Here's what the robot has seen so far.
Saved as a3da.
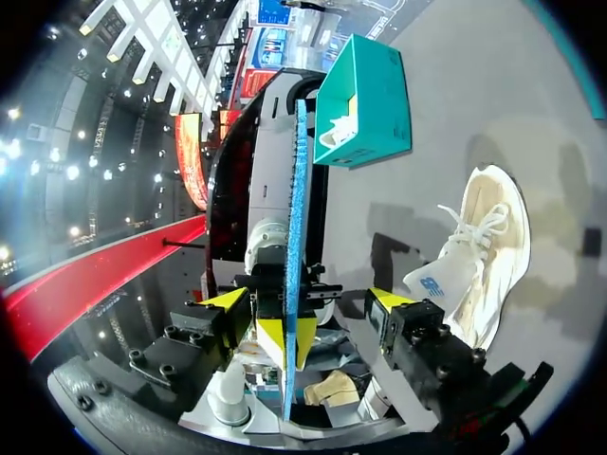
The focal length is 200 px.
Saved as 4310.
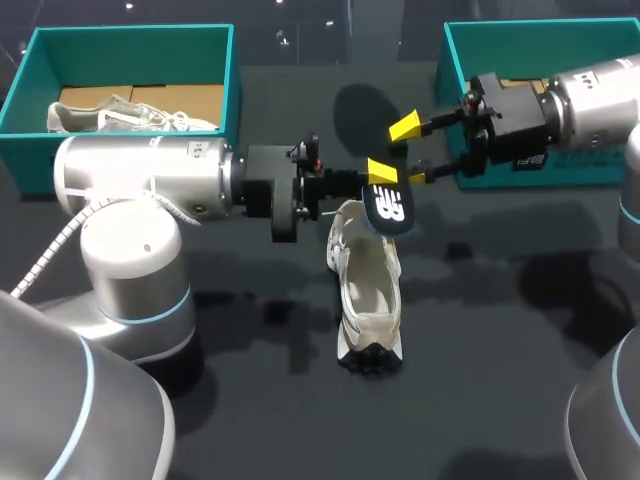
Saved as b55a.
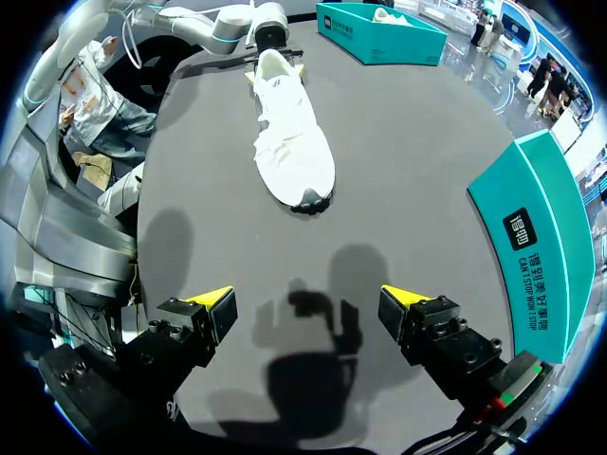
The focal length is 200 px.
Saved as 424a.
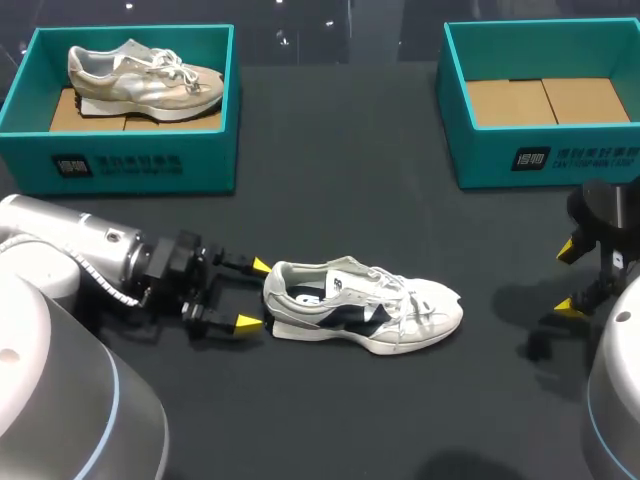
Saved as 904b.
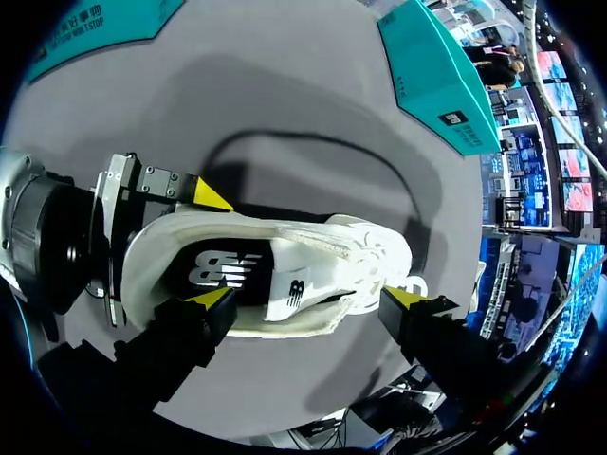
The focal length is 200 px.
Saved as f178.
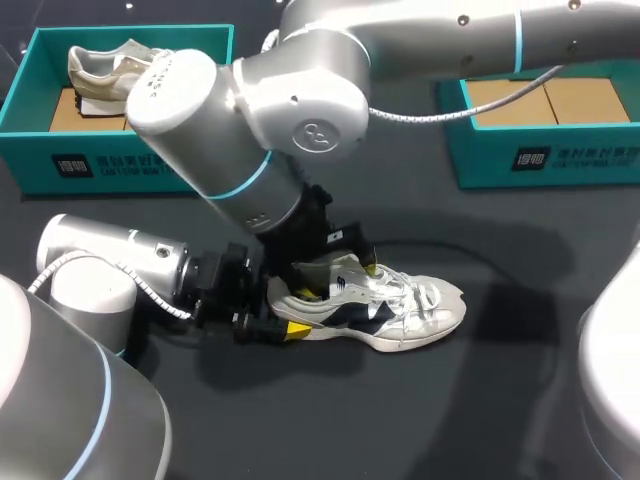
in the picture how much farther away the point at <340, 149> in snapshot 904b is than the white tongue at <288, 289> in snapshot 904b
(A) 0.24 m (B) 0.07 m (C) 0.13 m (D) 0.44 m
(C)
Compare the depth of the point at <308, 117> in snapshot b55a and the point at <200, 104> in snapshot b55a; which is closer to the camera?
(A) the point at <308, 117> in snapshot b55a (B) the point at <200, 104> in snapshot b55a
(A)
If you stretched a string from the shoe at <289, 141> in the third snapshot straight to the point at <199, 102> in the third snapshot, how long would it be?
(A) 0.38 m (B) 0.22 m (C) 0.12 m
(A)
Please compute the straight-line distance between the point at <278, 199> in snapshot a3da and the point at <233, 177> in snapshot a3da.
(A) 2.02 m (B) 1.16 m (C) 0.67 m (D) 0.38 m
(C)
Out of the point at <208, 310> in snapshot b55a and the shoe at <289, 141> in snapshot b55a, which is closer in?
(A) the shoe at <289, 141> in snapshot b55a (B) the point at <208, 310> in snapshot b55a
(B)
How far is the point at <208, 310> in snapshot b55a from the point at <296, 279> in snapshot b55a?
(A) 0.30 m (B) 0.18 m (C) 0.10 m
(B)
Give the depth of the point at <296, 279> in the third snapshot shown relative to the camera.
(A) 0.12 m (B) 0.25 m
(B)
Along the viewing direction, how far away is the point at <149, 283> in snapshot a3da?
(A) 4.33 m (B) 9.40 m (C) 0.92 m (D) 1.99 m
(A)
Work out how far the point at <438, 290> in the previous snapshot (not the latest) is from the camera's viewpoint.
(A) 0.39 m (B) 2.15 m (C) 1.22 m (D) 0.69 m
(A)
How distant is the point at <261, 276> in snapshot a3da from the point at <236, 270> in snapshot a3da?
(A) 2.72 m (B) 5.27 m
(A)
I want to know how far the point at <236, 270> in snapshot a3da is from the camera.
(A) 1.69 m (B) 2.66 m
(B)
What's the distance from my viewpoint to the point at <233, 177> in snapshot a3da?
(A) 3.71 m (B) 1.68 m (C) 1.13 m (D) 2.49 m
(D)
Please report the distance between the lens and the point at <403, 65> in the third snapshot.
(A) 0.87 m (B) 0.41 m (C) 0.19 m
(B)
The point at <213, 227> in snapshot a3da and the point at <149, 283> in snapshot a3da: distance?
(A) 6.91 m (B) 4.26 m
(B)
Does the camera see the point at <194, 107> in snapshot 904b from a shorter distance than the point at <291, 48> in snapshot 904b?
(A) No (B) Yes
(B)
